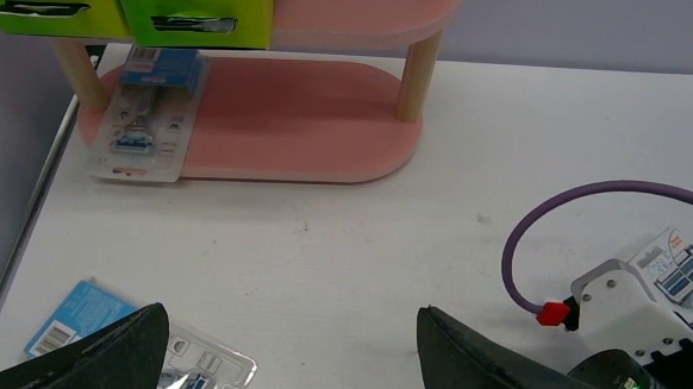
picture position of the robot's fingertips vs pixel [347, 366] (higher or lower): higher
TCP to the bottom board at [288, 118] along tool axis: 15 inches
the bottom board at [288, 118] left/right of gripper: left
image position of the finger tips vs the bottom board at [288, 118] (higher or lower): lower
